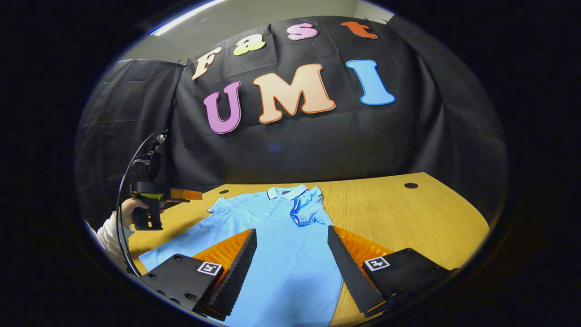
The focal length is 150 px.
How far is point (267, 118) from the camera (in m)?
0.644
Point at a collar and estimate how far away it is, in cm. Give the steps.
Pixel: (295, 191)
Edges: (267, 194), (304, 191)
Span in the image = sqrt((304 - 267)^2 + (194 - 191)^2) = 37 px
Physical span ≈ 14.6 cm
Depth = focal length * physical span / span in the image = 150 * 14.6 / 37 = 59.2 cm
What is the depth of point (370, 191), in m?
0.457
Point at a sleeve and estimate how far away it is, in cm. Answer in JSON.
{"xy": [307, 212], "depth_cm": 37.3}
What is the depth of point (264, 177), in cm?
74.2
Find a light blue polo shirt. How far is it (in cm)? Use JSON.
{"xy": [291, 264], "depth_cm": 21.5}
